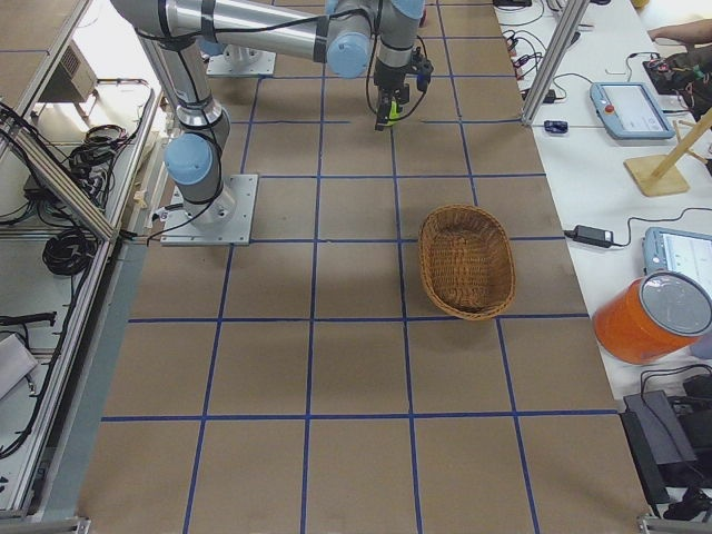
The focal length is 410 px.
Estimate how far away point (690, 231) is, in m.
1.26
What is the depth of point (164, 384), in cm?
98.4
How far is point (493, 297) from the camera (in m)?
1.06
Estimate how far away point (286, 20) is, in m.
0.72
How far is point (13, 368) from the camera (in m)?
1.61
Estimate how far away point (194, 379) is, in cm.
98.9
